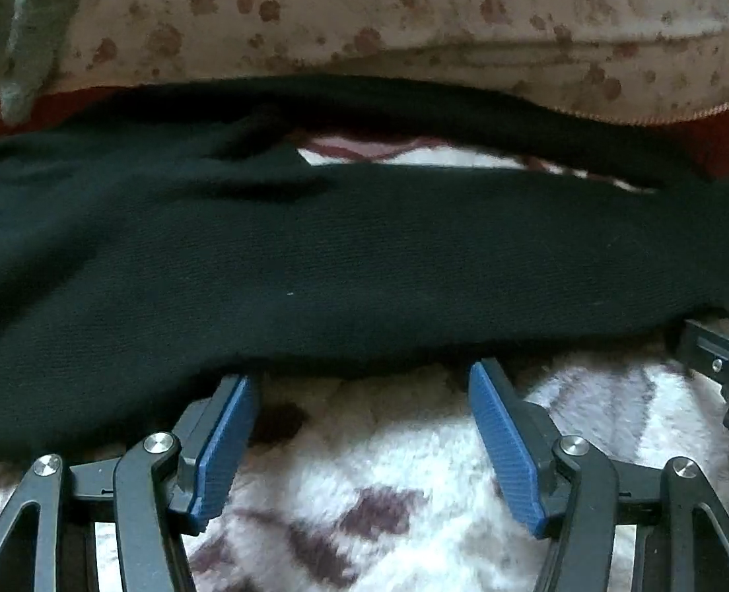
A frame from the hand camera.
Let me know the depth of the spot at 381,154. 9.5 in.
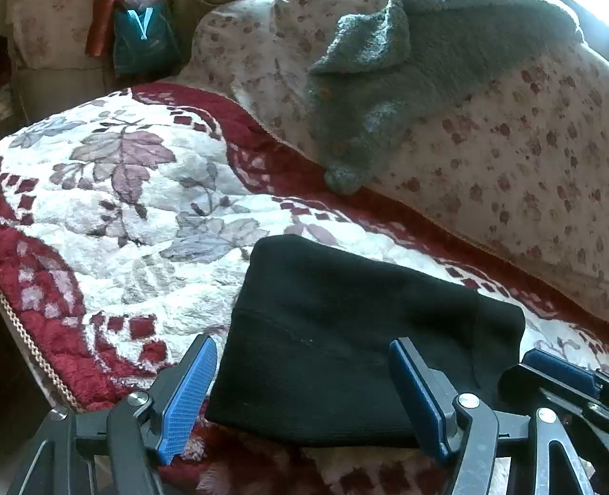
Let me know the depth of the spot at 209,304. 10.2 in.
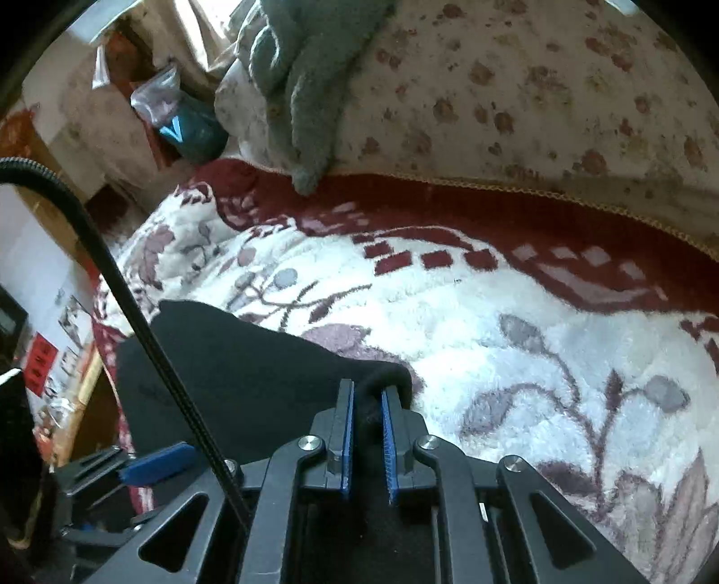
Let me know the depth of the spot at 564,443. 3.3 in.
